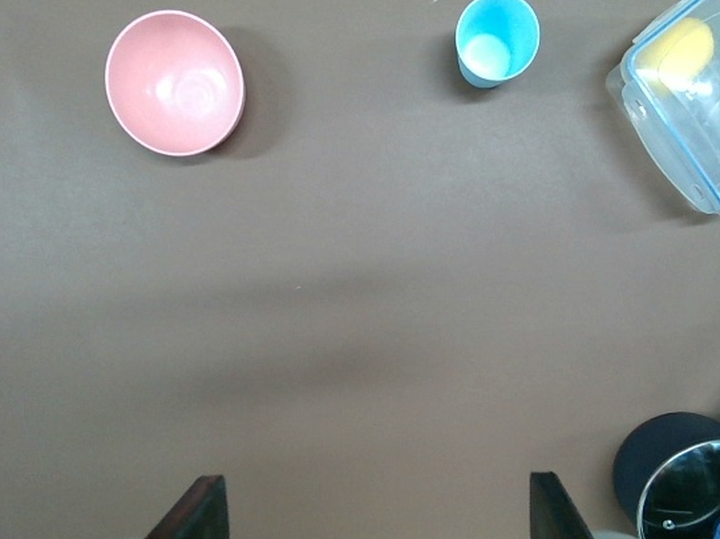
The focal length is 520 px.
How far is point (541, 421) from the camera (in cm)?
61.4
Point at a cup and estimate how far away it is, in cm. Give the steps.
Pixel: (498, 24)
Opposite edges: (456, 40), (538, 40)
Span in pixels = 538 - 456 = 82 px
Physical span: about 8.2 cm
Distance from the camera = focal length * physical span / span in pixels = 520 * 8.2 / 82 = 52.0 cm
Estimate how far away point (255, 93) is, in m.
0.552
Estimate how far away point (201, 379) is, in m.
0.608
